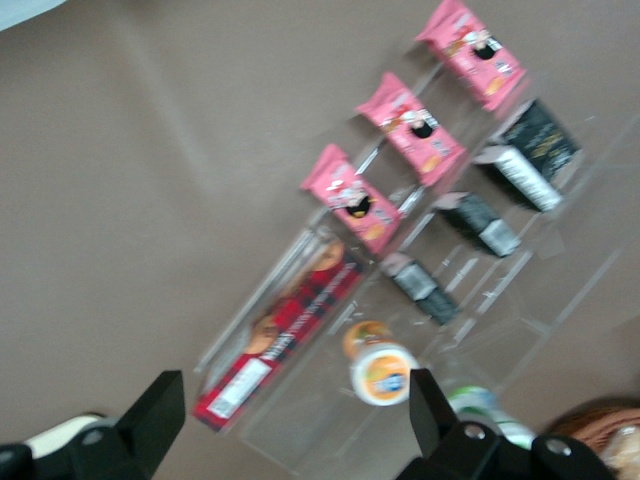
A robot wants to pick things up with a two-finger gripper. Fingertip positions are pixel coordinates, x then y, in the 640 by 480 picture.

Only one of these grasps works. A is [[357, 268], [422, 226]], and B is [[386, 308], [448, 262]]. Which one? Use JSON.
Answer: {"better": "B", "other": "slips"}

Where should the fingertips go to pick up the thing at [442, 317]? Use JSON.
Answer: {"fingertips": [[397, 302], [435, 266]]}

